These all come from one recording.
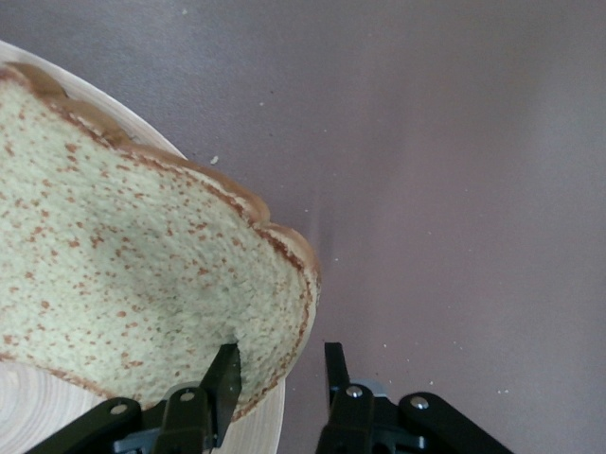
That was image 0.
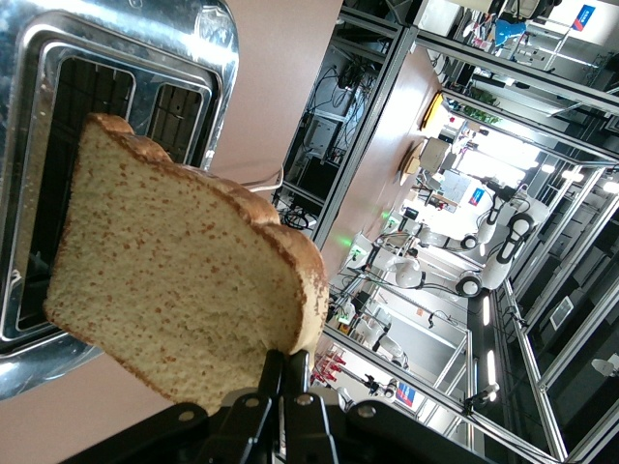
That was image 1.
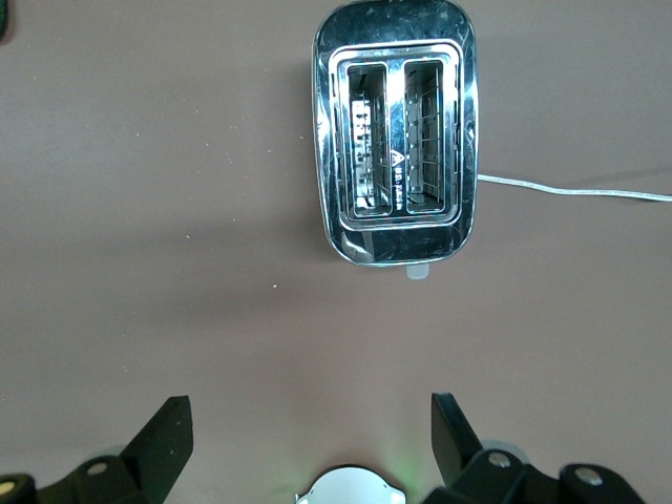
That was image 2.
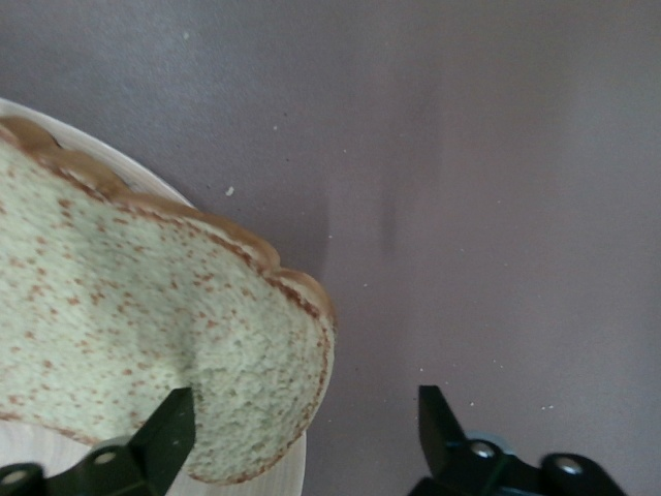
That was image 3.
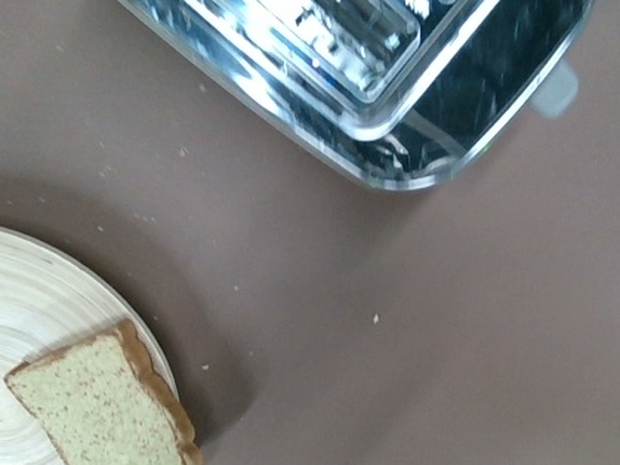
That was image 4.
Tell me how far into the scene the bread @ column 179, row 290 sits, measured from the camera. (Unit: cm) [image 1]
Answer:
16.4 cm.
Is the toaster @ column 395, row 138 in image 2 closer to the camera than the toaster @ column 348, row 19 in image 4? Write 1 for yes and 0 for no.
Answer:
0
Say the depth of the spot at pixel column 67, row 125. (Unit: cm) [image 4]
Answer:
42.9 cm.
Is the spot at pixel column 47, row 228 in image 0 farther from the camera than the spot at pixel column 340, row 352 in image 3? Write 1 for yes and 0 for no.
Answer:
0
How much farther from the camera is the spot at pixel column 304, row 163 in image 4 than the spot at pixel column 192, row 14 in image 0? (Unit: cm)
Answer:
25.3 cm.
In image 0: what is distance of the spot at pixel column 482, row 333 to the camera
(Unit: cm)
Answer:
23.8 cm.
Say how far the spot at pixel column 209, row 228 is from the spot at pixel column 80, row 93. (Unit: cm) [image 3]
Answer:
10.1 cm.
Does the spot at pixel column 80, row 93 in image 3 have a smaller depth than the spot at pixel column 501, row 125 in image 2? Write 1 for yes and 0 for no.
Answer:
1
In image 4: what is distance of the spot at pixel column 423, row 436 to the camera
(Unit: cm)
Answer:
48.0 cm.
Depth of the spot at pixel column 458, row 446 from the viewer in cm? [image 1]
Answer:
9.4 cm.
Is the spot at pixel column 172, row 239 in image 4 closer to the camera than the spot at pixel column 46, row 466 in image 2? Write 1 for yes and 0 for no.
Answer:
1
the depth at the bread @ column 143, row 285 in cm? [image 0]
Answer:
13.8 cm.
